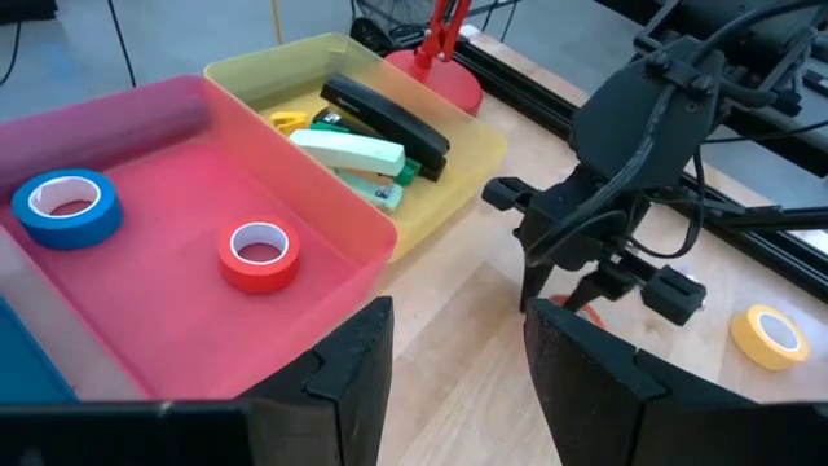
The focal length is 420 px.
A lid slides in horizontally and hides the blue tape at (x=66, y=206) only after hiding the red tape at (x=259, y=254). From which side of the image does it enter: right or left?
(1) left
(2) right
(2) right
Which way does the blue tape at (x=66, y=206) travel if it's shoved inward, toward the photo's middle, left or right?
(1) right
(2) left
(1) right
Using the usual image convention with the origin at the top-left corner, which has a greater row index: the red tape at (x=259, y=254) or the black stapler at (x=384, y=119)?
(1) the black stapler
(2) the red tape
(2) the red tape
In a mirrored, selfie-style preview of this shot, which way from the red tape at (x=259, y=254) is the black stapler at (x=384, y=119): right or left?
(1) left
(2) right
(1) left
